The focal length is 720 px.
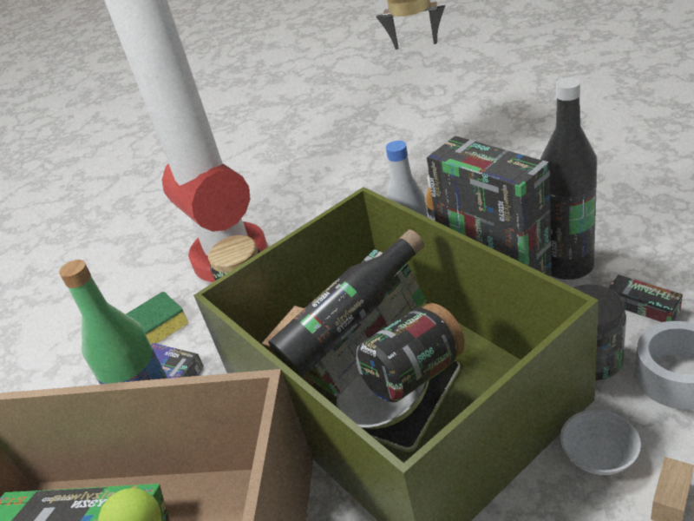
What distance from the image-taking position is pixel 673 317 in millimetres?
967

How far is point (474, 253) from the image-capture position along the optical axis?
0.919m

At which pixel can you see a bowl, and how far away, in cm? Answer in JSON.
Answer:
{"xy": [600, 442], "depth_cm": 84.6}

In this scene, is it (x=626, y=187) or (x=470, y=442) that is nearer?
(x=470, y=442)

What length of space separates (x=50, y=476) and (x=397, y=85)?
1136 millimetres

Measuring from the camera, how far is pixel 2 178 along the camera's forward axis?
1706 millimetres

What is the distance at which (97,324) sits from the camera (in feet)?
2.734

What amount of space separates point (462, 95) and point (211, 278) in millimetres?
724

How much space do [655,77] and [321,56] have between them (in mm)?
840

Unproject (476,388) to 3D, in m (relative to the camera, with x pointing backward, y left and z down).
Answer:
(-0.944, -0.170, 0.168)

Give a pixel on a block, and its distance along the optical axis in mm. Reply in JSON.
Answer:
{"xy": [671, 491], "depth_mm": 750}

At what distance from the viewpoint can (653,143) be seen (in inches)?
51.45

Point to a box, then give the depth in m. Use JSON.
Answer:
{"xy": [494, 199], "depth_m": 0.966}

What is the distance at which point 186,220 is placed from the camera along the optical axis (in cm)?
140.4

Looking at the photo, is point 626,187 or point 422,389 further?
point 626,187

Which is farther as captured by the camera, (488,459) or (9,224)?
(9,224)

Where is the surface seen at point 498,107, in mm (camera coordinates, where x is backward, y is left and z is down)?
(-1519, -320, -323)

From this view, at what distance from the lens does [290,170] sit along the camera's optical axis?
1.479m

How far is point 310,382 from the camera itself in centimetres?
99.7

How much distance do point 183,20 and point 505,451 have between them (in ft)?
6.539

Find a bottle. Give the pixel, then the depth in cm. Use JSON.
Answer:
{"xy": [571, 187], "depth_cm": 97.3}
